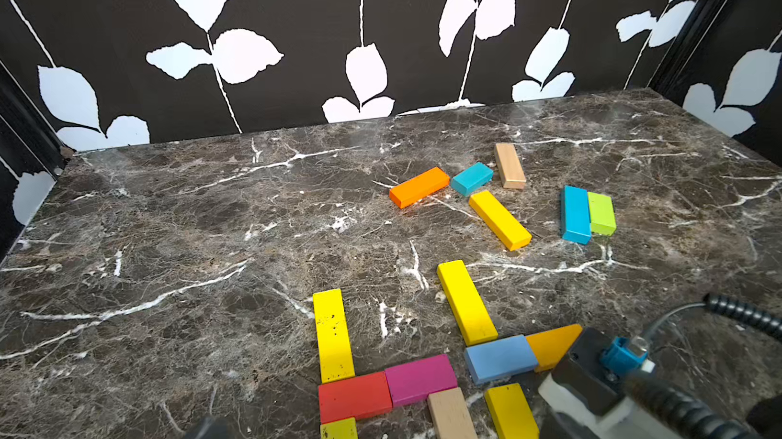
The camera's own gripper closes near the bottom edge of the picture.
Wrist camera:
Relative to the hand, does the pink bar near (421, 378) fall on the left or right?

From what I can see, right.

How far forward along the gripper's axis does the yellow block near (469, 310) sit relative to the gripper's fingertips?

Looks like 8.0 inches.

How far must the jaws travel forward to reach the level of the red bar near (357, 398)?

Something like 5.0 inches.

Please say whether the red bar near (357, 398) lies to the right of the robot's hand. Write 1 for yes and 0 for no.

0

please estimate depth for the pink bar near (421, 378)

That's 11.2 inches.

If you want to line up with the yellow block near (469, 310), is it a left or a right move?

Right!

